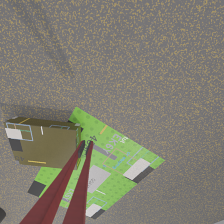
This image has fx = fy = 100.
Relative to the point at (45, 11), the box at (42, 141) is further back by 47 mm.
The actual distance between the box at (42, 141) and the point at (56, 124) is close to 39 mm.
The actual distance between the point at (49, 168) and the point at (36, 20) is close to 282 mm.
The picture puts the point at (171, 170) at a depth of 233 mm.
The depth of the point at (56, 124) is 182 mm.
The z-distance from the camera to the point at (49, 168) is 243 mm.
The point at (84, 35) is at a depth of 145 mm.
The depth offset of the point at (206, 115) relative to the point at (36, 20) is 42 mm.
